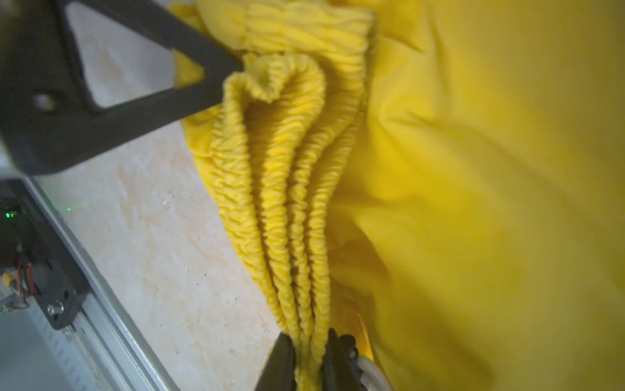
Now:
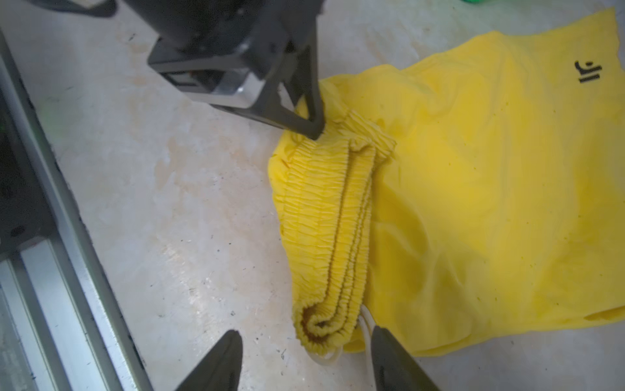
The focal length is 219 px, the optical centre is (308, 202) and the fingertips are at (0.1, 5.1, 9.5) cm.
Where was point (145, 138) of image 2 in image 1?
[102, 176]
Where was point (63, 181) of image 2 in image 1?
[77, 241]
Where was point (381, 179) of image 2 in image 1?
[375, 115]
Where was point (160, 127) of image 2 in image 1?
[107, 158]
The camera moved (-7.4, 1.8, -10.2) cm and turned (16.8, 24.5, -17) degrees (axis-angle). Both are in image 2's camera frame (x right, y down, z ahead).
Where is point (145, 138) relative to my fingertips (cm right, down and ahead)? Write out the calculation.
Same point in image 1: (102, 176)
Lens distortion: small
Without the rotation = (102, 176) rotated by (-16.8, -24.5, 17) degrees = (-166, 120)
Shift in x = -166 - 145 = -311 px
Pixels from centre = -166 - 308 = -474 px
Depth = (focal length × move right - pixels from centre × move ahead) / shift = (219 × (-7.4) - (-474) × (-10.2)) / (-311) = (-1620.6 - 4834.8) / (-311) = -6455.4 / (-311) = 20.8 cm
Right of the camera ≈ -15.6 cm
Down from the camera ≈ -5.7 cm
From the fingertips = (right, down, depth) - fingertips = (-15.6, -5.7, 20.8) - (0.1, 5.1, 9.5) = (-15.7, -10.8, 11.3) cm
If I closed now, would that point be between the fingertips? no
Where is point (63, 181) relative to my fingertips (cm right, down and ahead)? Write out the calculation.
Same point in image 1: (77, 241)
Lens distortion: small
Without the rotation = (77, 241) rotated by (-16.8, -24.5, 17) degrees = (-406, 212)
Shift in x = -406 - 63 = -469 px
Pixels from centre = -406 - 308 = -714 px
Depth = (focal length × move right - pixels from centre × move ahead) / shift = (219 × (-7.4) - (-714) × (-10.2)) / (-469) = (-1620.6 - 7282.8) / (-469) = -8903.4 / (-469) = 19.0 cm
Right of the camera = (x - centre x) × depth / focal length = (63 - 308) × 19.0 / 219 = -21.3 cm
Down from the camera = (y - centre y) × depth / focal length = (181 - 202) × 19.0 / 219 = -1.8 cm
From the fingertips = (right, down, depth) - fingertips = (-21.3, -1.8, 19.0) - (0.1, 5.1, 9.5) = (-21.4, -6.9, 9.5) cm
If I closed now, would that point be between the fingertips? no
